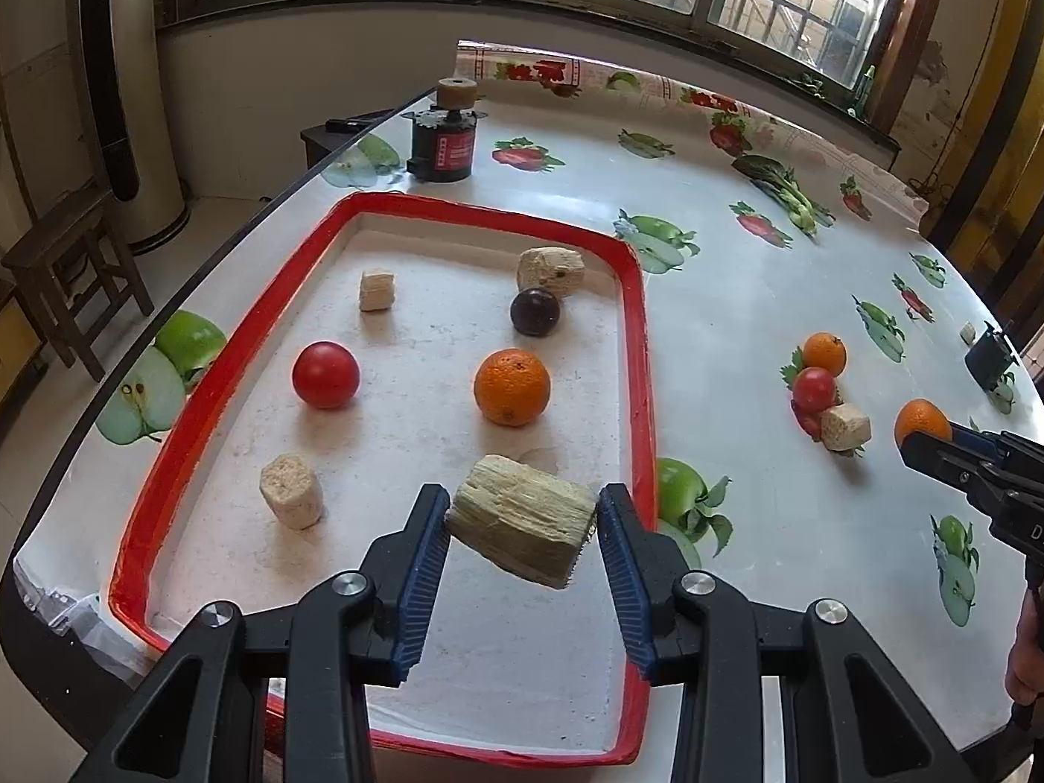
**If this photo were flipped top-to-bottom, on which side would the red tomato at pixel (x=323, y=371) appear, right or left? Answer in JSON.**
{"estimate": "left"}

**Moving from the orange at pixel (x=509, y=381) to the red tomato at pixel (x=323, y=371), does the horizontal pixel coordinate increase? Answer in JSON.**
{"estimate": "no"}

